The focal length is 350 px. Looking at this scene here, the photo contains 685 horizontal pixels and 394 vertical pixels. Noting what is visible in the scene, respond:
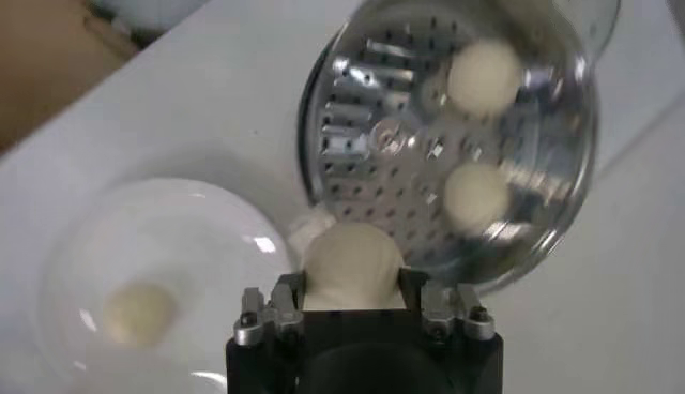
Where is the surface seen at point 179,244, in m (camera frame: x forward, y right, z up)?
(0.467, -0.221, -0.055)

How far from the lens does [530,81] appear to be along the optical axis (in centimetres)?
39.2

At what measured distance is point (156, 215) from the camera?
1.476ft

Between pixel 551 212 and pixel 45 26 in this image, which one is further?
pixel 45 26

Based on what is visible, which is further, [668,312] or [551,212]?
[668,312]

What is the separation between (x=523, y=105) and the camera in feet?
1.336

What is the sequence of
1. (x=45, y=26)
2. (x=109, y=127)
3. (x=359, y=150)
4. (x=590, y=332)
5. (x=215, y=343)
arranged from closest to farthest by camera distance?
1. (x=359, y=150)
2. (x=109, y=127)
3. (x=215, y=343)
4. (x=590, y=332)
5. (x=45, y=26)

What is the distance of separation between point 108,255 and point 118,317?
8.1 centimetres

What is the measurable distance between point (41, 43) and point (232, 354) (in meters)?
1.268

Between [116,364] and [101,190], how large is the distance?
234 millimetres

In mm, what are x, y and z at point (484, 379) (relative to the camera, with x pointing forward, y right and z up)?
(130, 52, -65)

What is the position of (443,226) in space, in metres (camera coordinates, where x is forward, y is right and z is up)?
(0.401, 0.112, -0.026)

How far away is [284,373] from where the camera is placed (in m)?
0.133

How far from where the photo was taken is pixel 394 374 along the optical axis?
0.417 feet

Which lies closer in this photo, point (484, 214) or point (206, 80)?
point (484, 214)

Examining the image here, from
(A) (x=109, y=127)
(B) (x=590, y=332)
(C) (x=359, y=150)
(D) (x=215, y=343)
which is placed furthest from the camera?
(B) (x=590, y=332)

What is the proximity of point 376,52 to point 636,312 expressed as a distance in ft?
2.357

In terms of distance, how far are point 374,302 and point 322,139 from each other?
0.601ft

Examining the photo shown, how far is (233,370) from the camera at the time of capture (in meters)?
0.138

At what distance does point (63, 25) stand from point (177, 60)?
85.5cm

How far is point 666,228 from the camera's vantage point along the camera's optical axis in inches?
26.59

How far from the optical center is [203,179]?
469 millimetres

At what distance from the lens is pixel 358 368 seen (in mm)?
130
